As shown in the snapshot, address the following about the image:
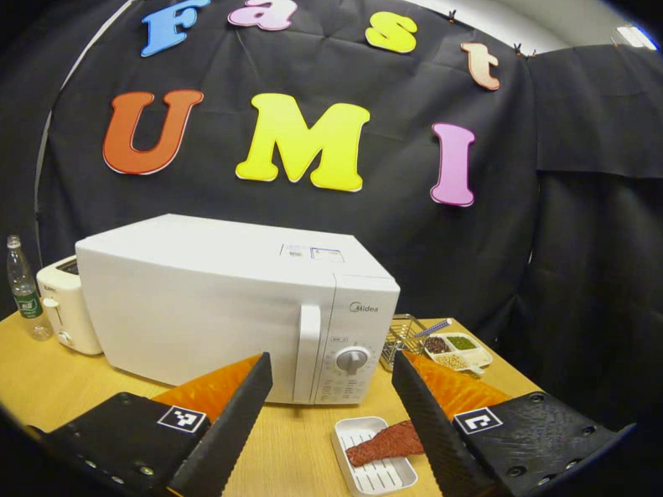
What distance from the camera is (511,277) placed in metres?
0.86

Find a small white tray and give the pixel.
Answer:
(379, 479)

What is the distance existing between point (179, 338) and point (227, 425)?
23.7 centimetres

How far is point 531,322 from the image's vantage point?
75.5 cm

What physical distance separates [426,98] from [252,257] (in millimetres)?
786

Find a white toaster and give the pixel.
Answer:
(66,305)

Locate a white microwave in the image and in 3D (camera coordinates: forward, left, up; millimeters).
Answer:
[225, 311], at (258, 111, -75)

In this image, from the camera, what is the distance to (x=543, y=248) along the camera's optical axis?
29.66 inches

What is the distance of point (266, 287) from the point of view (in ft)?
0.85

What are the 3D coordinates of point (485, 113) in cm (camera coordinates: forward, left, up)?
(72.3, -54.8, 54.0)

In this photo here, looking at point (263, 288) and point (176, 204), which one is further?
point (176, 204)

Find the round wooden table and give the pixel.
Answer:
[300,462]

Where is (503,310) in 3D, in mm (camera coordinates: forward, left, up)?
(891, -685, -292)

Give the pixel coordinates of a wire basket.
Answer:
(402, 335)

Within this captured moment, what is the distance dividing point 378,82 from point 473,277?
0.80 metres

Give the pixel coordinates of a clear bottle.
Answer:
(25, 290)

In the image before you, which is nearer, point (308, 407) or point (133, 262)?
point (133, 262)

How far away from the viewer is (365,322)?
0.29 m

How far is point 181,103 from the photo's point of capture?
569 mm

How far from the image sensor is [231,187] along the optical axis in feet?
2.19

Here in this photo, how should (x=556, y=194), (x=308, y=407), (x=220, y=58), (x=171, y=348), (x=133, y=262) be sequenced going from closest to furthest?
(x=133, y=262) < (x=171, y=348) < (x=308, y=407) < (x=220, y=58) < (x=556, y=194)

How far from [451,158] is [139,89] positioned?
3.333 ft

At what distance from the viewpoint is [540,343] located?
0.69 metres
